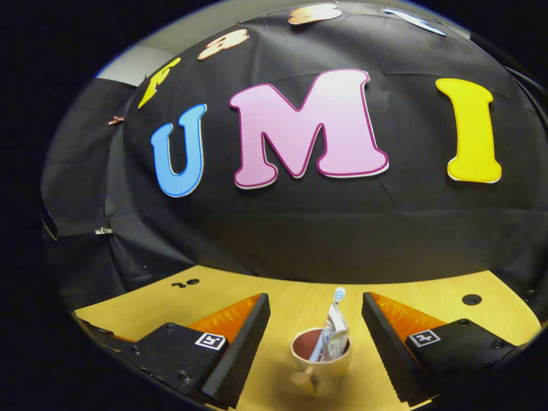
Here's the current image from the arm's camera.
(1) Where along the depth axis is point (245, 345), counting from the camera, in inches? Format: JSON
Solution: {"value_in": 2.8}
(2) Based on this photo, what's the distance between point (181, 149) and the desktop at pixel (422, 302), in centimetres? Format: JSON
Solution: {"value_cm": 78.6}
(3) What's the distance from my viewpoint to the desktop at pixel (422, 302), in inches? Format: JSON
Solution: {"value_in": 9.3}
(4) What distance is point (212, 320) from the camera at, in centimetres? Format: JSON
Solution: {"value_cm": 9.3}
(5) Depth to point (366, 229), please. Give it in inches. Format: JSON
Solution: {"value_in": 14.1}
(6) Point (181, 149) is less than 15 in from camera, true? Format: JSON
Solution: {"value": false}
